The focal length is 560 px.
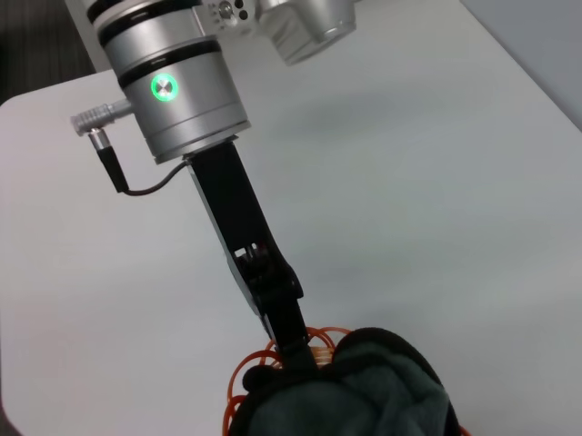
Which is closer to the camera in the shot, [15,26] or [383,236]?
[383,236]

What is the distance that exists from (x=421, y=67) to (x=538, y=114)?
0.120 meters

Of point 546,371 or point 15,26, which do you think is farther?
point 15,26

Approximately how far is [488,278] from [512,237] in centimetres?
4.3

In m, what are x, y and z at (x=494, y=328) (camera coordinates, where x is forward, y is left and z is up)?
(0.429, -0.165, -0.087)

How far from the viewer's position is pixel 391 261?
0.465 meters

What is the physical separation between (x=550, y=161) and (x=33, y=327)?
0.459m

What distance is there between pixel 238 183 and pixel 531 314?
287mm

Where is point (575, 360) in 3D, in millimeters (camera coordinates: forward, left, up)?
(412, -216, -107)

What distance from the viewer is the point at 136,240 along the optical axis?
493 mm

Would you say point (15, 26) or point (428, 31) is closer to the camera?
point (428, 31)

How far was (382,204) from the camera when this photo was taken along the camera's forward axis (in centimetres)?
49.1

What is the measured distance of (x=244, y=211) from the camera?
0.261 m

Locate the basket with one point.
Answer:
(236,399)

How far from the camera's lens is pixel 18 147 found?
550mm

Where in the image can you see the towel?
(364, 391)

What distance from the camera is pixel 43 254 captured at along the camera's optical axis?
49.8 centimetres

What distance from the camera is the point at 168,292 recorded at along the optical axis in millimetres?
468

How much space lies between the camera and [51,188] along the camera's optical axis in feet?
1.726
